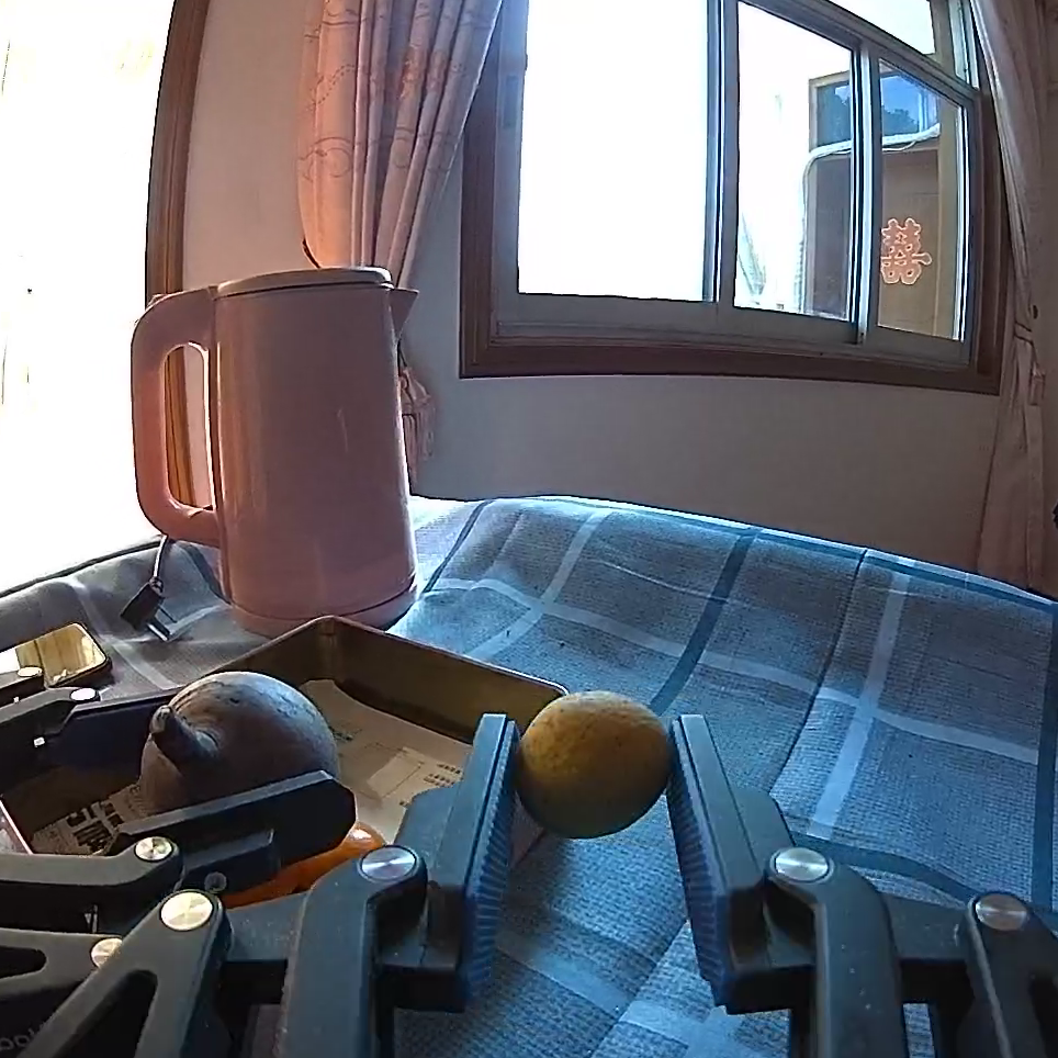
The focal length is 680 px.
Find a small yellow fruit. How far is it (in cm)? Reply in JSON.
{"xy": [593, 763], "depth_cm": 10.4}
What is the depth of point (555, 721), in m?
0.110
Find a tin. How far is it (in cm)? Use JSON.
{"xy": [415, 667], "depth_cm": 31.3}
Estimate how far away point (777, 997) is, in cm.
6.3
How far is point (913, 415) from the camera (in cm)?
178.9
